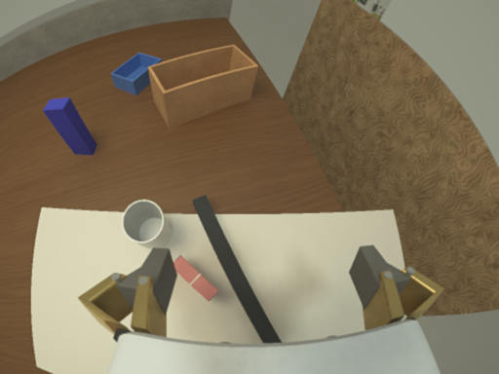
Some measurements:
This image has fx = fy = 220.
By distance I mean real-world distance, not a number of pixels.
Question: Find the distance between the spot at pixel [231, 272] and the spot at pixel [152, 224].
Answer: 4 inches.

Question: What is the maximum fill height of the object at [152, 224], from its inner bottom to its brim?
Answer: 2 inches.

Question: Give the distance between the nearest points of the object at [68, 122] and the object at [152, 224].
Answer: 6 inches.

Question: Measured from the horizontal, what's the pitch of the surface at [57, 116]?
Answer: 90°.

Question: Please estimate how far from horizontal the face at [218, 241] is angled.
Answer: 1°.

